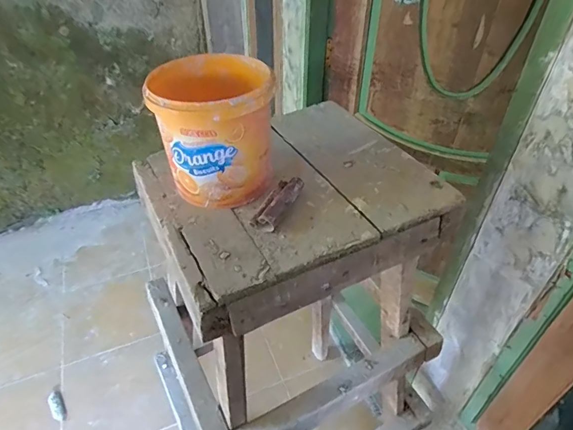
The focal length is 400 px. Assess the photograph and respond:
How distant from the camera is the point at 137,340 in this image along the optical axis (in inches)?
64.11

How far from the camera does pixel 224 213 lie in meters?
0.544

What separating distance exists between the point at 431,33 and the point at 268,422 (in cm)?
104.6

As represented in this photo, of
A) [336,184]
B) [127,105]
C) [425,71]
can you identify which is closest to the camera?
[336,184]

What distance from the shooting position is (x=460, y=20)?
1050 mm

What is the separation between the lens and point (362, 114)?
134.4cm

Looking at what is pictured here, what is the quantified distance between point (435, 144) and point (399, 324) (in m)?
0.745

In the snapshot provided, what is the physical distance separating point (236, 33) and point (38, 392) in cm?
168.0

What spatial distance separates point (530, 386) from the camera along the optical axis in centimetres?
71.5

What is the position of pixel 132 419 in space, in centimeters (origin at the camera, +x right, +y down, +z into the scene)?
(-54.2, 71.9, 140.3)

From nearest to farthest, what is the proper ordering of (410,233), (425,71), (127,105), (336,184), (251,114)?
(251,114), (410,233), (336,184), (425,71), (127,105)

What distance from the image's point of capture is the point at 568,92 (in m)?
0.535

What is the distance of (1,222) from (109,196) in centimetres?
49.4

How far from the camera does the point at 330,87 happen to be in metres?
1.360

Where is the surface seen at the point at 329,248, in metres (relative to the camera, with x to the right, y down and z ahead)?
(0.053, 0.041, 0.492)

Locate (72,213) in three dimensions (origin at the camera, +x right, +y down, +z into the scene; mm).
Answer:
(-1100, -9, 2044)

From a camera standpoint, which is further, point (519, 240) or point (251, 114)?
point (519, 240)

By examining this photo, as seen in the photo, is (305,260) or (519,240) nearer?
(305,260)

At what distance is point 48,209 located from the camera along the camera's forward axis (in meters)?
1.948

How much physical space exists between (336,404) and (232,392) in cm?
20.5

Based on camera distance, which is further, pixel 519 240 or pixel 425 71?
pixel 425 71

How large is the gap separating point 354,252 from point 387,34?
0.902 metres

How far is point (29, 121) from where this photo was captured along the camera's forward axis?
173.2cm
